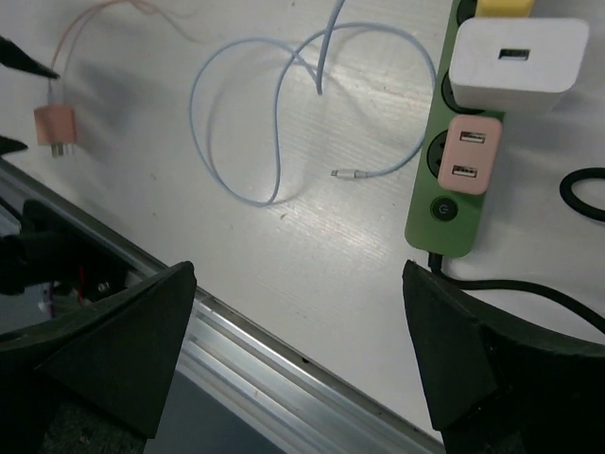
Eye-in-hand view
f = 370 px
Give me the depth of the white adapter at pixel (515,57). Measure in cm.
17.1

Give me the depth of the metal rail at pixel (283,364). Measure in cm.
34.8

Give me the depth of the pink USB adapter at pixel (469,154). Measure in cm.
19.3

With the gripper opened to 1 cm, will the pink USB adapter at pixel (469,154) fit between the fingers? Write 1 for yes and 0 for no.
0

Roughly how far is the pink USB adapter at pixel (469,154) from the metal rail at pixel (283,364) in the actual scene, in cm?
25.3

